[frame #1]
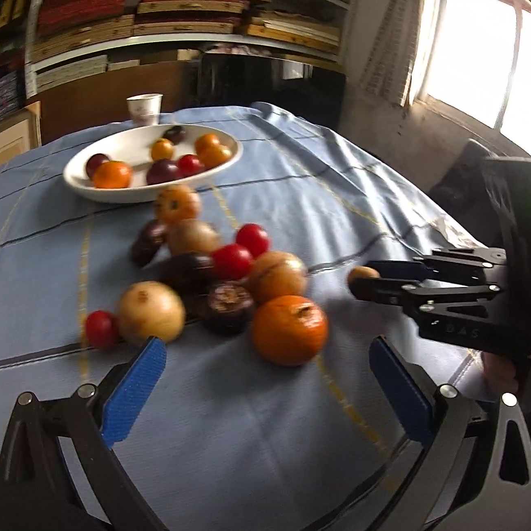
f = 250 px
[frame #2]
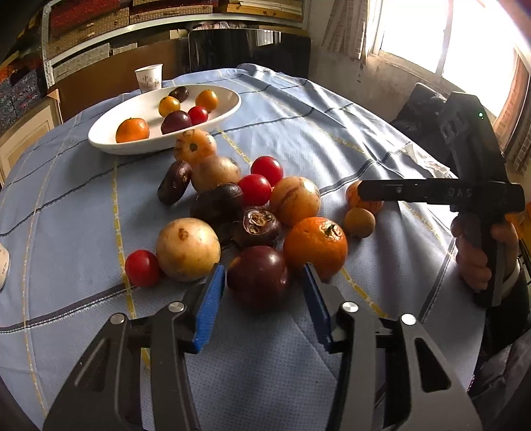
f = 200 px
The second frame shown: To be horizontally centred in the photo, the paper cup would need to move right.
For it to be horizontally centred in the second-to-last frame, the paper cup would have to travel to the right.
